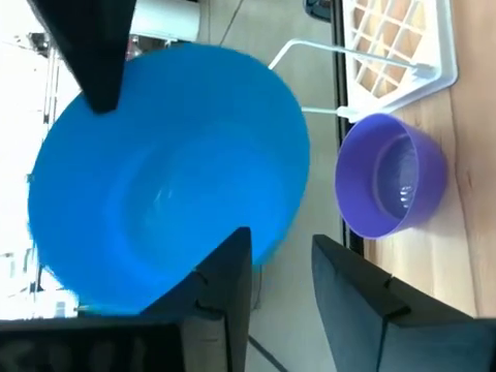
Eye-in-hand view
Question: Is the blue bowl seen at x=163, y=172 less than 7 centimetres away from the gripper tips or not? Answer yes or no.
Answer: No.

Question: Is the purple mini bowl seen at x=391, y=169 less than 20 centimetres away from the gripper tips or not? Answer yes or no.
Answer: No.

